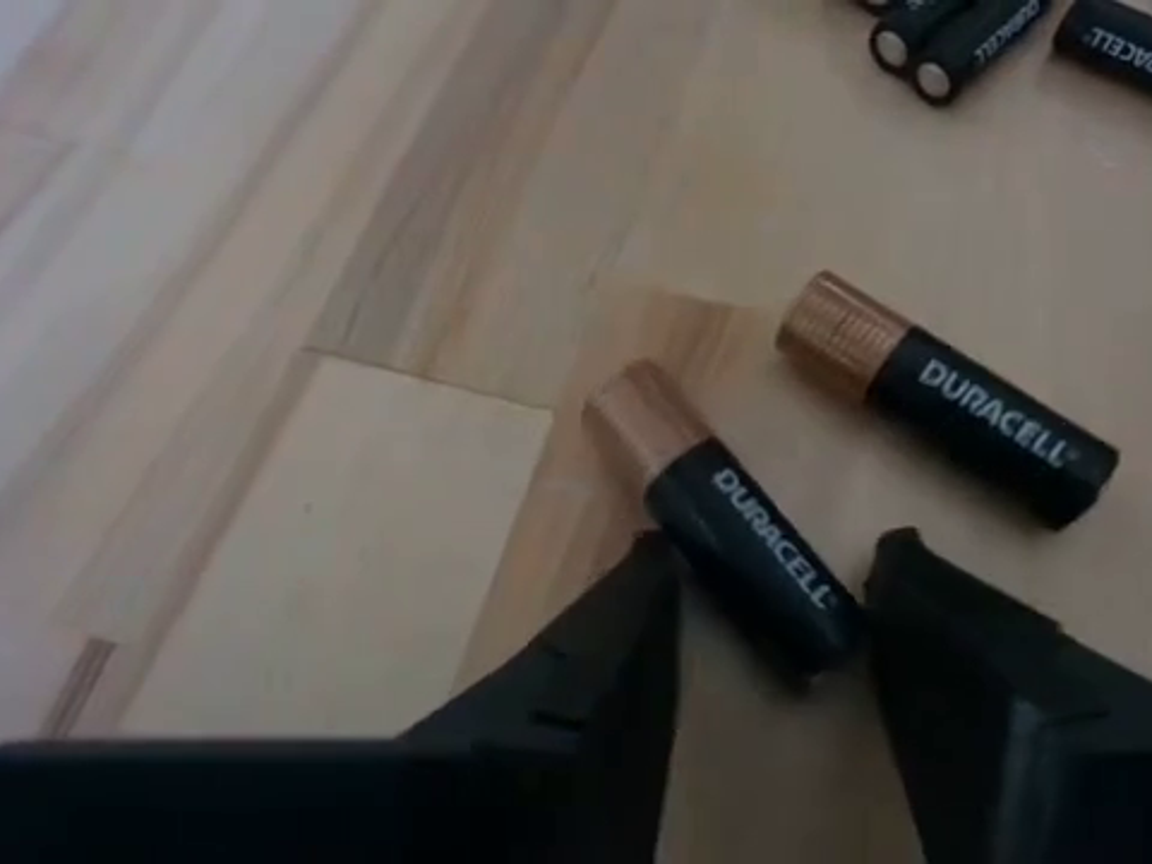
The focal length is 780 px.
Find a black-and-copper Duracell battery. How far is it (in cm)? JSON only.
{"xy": [860, 349], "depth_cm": 10.2}
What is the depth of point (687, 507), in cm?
9.8
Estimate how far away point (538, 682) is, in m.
0.066
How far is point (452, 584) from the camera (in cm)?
10.4
